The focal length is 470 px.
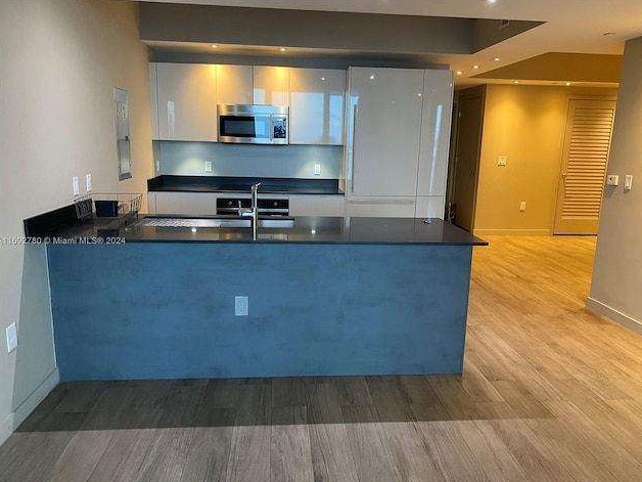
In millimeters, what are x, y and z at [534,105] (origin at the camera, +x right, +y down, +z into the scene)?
(3112, -1970, 6902)

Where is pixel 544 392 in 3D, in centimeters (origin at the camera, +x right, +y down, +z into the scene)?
(131, 89, 277)

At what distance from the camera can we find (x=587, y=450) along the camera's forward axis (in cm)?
225

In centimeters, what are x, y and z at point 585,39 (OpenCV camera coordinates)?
(206, -157, 369)

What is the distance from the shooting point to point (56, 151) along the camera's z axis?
2601mm

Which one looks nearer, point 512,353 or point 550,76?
point 512,353

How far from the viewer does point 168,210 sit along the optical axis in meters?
4.68

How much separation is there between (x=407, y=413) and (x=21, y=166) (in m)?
2.29

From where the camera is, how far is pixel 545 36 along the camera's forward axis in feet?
11.8

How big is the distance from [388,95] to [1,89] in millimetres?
3311

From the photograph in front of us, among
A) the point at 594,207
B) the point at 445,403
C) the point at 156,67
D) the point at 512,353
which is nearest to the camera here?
the point at 445,403

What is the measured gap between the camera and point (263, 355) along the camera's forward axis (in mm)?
2818

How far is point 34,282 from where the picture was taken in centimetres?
244

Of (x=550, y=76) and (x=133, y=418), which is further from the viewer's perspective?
(x=550, y=76)

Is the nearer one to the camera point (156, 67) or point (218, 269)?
point (218, 269)

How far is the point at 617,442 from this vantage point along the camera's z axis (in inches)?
91.5

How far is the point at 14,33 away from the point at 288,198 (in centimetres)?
285

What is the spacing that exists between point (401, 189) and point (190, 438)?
3.23 meters

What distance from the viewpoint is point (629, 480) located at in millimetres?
2055

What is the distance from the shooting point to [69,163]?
9.06ft

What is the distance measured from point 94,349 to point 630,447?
2.85 meters

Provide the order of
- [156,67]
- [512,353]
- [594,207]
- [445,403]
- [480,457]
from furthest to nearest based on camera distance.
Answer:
[594,207] > [156,67] > [512,353] > [445,403] > [480,457]

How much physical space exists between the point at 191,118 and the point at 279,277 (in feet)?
8.77
